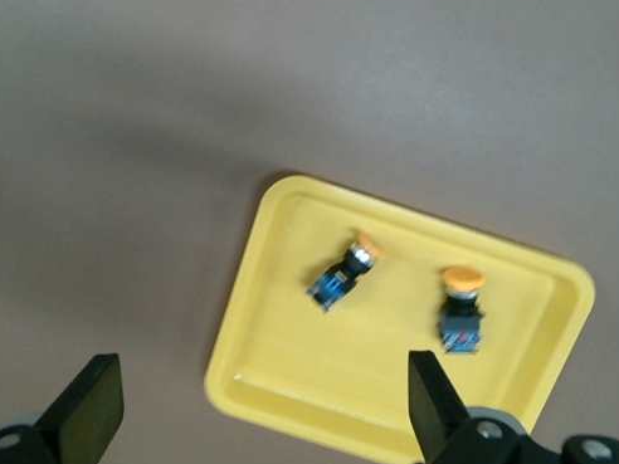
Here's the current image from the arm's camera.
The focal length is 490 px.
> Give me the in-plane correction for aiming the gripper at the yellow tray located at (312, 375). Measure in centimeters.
right: 3.0 cm / down: 18.4 cm
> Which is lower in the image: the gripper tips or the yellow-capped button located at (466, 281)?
the gripper tips
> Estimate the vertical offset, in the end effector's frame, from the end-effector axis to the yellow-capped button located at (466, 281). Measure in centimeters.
down: 6.7 cm
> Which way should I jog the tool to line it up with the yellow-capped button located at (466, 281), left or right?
right
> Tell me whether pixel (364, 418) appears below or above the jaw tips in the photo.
below
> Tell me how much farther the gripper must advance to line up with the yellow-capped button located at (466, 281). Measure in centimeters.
28.7 cm
